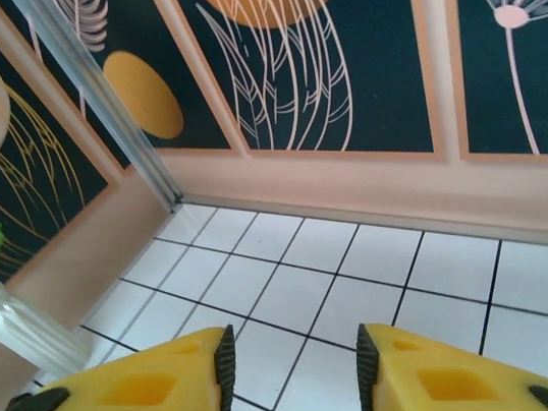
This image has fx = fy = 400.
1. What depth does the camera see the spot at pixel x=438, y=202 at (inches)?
22.5 in.
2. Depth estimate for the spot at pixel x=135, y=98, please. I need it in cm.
74.8 cm.
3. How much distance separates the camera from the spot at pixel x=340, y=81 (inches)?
20.0 in.
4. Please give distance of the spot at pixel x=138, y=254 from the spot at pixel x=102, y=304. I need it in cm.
11.2 cm.
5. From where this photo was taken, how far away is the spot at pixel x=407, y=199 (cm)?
59.8 cm.
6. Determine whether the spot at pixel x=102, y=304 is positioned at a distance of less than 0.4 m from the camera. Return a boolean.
False
